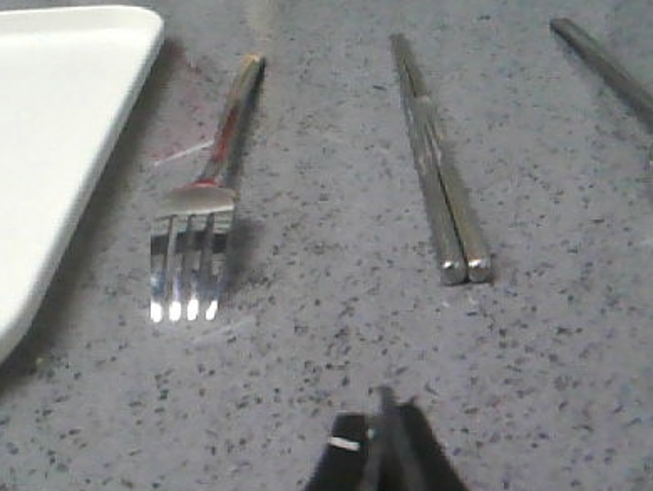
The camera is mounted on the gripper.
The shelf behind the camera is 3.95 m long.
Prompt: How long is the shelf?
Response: The shelf is 3.95 m long.

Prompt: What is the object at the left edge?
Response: Part of a white tray

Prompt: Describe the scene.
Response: Several metal utensils lie spaced out on a speckled gray surface, including a fork and a pair of chopsticks. A white tray is partly visible at the left, and another metal utensil is cut off at the right. A dark, blurry gripper shows at the bottom.

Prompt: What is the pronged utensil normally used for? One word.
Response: Eating

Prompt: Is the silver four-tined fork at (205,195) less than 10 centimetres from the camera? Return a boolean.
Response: False

